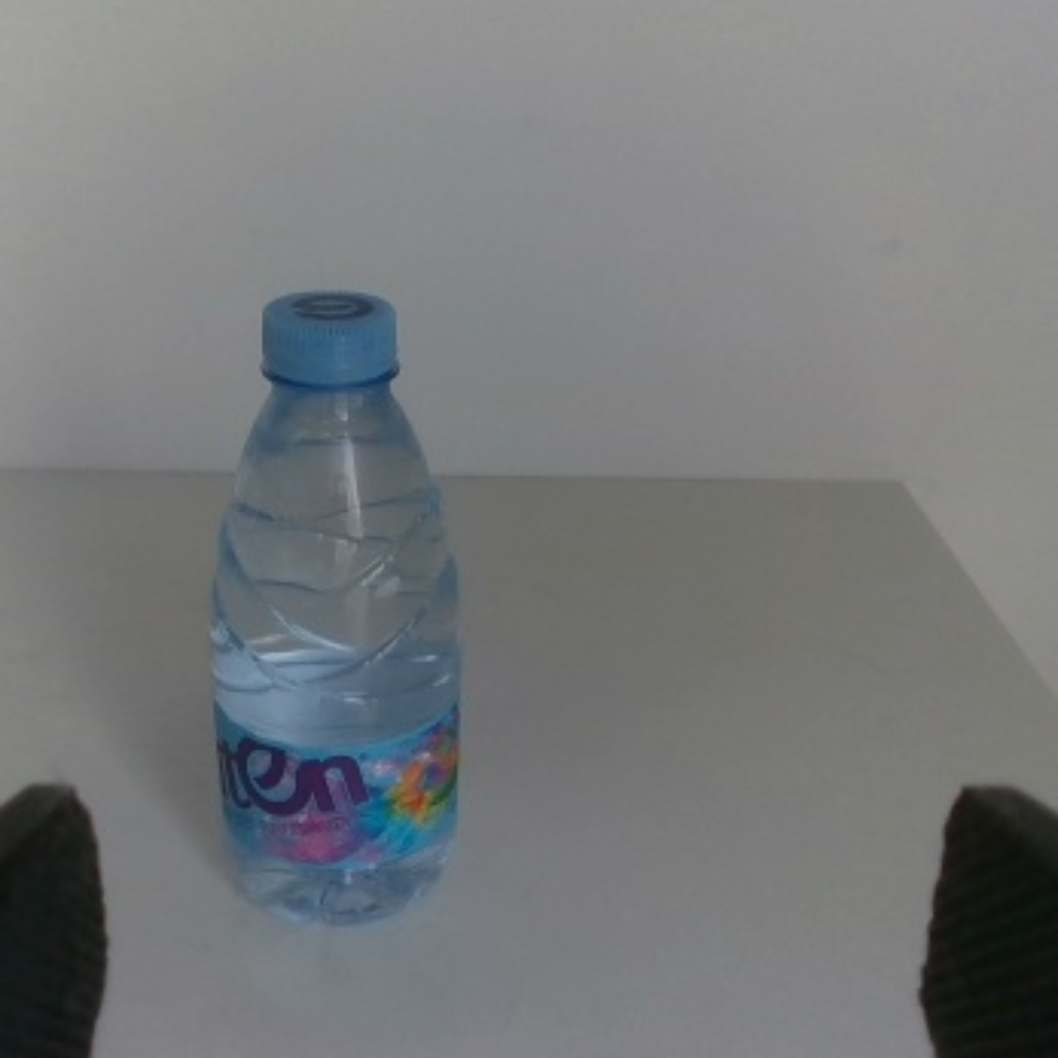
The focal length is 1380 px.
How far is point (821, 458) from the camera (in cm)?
66.1
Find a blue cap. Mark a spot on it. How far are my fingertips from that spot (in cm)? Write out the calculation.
Where the fingertips would meet: at (527, 874), depth: about 11.9 cm
Blue cap: at (324, 327), depth: about 31.9 cm
Forward = object depth - fingertip depth = 31.9 - 11.9 = 20.0 cm
Right of the fingertips: about -3.6 cm
Down from the fingertips: about -7.3 cm
Total distance = sqrt(forward^2 + right^2 + down^2) = sqrt(20.0^2 + (-3.6)^2 + (-7.3)^2) = 21.6 cm
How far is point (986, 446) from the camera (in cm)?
65.7
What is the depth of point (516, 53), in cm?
57.7
